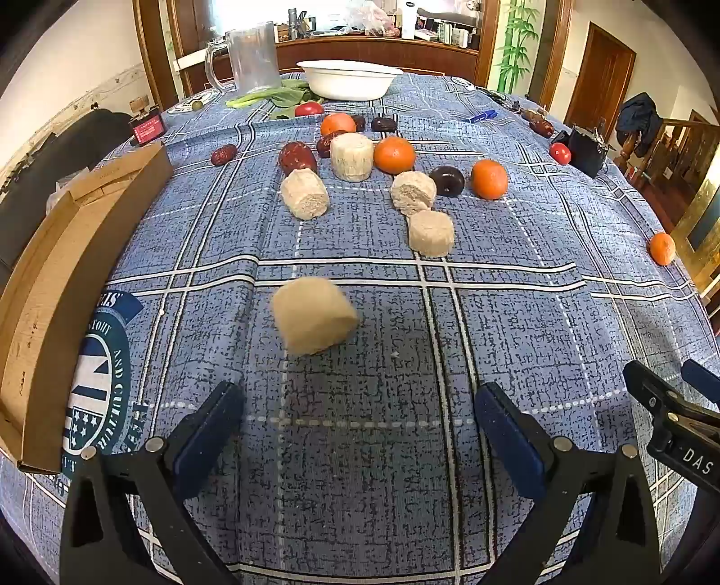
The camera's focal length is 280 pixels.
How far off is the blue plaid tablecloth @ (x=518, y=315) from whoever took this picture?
About 132 mm

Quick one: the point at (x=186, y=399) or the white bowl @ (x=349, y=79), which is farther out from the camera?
The white bowl @ (x=349, y=79)

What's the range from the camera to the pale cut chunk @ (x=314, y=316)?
About 108 mm

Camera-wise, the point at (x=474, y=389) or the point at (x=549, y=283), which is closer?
The point at (x=474, y=389)

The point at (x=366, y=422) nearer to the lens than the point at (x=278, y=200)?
Yes

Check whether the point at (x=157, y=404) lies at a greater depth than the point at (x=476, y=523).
Yes

